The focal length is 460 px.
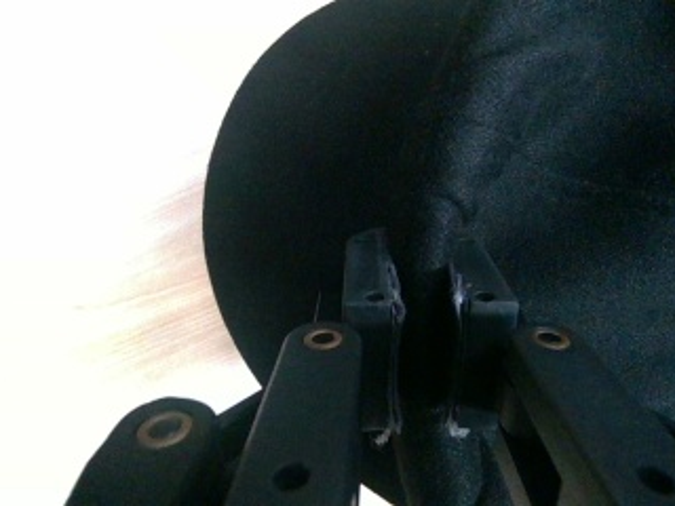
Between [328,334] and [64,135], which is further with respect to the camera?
[64,135]

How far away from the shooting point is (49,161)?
0.296 m

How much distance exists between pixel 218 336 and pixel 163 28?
21.6 cm

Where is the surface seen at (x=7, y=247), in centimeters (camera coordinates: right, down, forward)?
(-19.7, -0.3, 28.5)

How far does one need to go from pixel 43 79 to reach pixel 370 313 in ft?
1.028

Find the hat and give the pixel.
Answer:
(595,159)

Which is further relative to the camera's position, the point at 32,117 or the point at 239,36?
the point at 239,36

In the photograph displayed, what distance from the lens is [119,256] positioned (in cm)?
30.4

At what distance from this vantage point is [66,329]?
0.291m

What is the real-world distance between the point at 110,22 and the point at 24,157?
10.5 centimetres

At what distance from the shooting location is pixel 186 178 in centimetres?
32.2

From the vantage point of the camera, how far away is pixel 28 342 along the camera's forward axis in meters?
0.284

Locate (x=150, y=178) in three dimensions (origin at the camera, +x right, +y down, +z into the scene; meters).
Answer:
(-0.124, -0.050, 0.315)

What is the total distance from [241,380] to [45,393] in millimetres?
115

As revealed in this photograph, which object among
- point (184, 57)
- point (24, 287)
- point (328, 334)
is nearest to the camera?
point (328, 334)

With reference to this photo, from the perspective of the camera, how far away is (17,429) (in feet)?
0.918

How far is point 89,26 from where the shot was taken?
12.14 inches

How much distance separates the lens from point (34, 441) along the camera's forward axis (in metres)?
0.282
